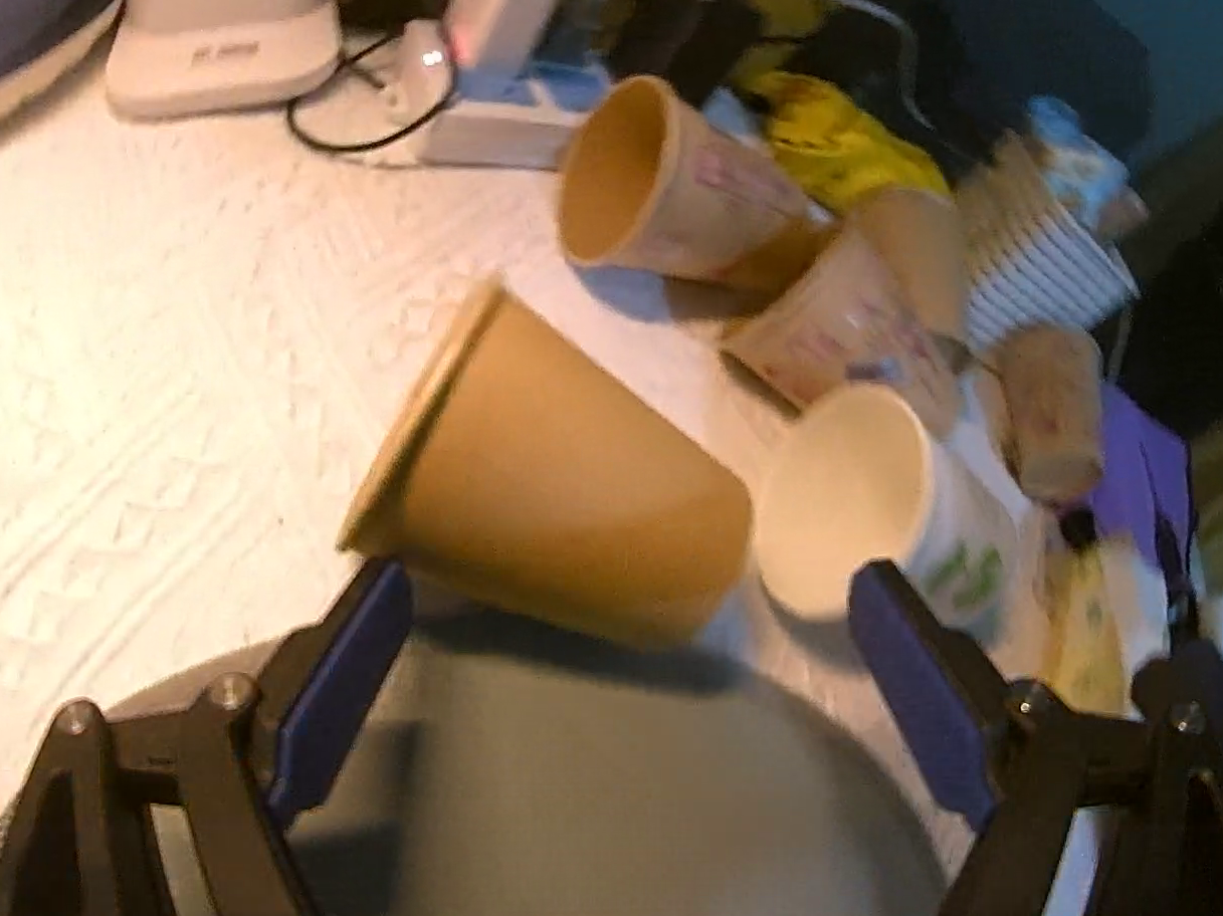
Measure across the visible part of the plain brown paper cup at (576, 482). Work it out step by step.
True span ≈ 5.3 cm
Endpoints: (505, 608), (628, 390)
Apparent span = √((628 - 505)² + (608 - 390)²) = 250 px
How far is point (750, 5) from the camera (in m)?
0.222
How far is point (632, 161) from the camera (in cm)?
22.8
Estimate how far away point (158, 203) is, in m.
0.153
